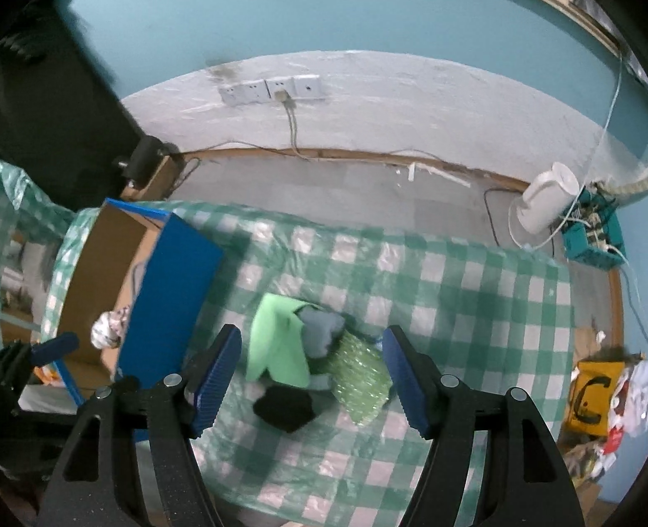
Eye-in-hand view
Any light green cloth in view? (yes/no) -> yes
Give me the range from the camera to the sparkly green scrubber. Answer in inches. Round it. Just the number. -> 10
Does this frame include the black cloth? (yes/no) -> yes
